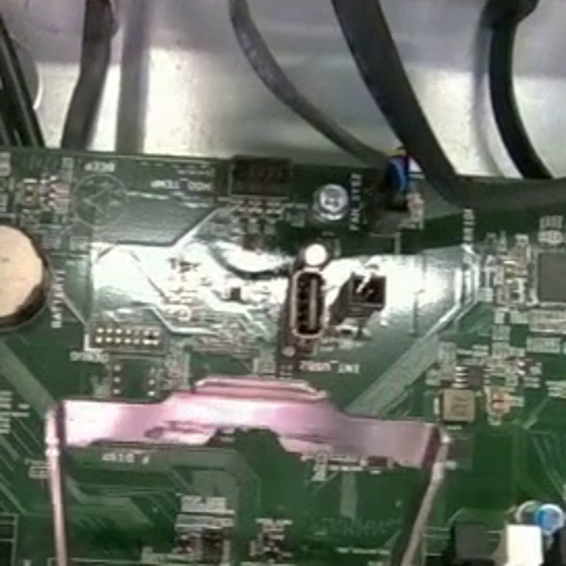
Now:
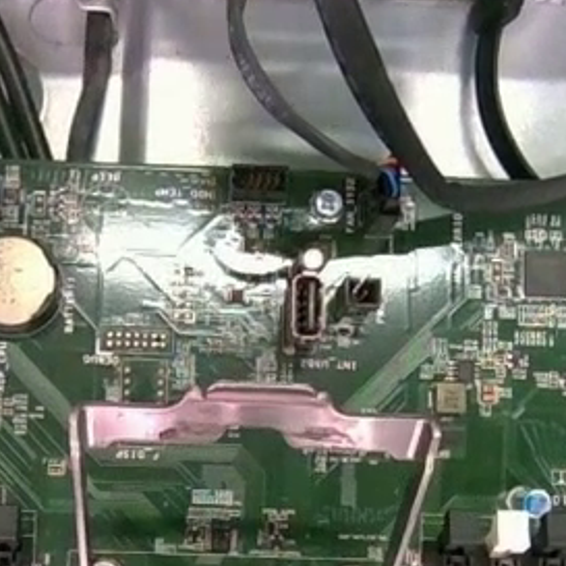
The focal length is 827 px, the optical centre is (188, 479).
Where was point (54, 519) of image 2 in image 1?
[37, 524]
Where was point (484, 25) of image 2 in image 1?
[499, 21]
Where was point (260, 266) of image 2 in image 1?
[259, 263]
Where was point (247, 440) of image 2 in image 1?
[242, 444]
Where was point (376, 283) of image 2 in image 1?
[381, 281]
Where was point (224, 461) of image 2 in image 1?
[217, 466]
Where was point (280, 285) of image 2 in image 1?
[281, 283]
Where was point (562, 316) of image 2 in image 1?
out of view
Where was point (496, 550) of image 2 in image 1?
out of view
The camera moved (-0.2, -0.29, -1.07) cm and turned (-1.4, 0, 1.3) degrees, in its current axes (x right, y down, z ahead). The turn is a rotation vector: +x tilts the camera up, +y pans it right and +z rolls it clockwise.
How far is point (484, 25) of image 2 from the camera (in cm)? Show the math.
Match in image 1: (499, 21)
Lens distortion: too large to triangulate
Depth by eye ~ 20.1 cm
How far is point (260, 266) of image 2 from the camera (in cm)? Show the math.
Match in image 1: (259, 263)
Lens distortion: small
Corrected for the turn = (259, 263) rotated by (1.4, 0, -1.3) degrees = (254, 240)
Disparity in y = 240 - 266 = -26 px
Pixels from centre = 240 - 479 = -239 px
Depth = (focal length * move down - pixels from centre * move ahead) / disparity = (827 * (-0.29) - (-239) * (-1.07)) / (-26) = (-239.83 - 255.73) / (-26) = -495.56 / (-26) = 19.1 cm
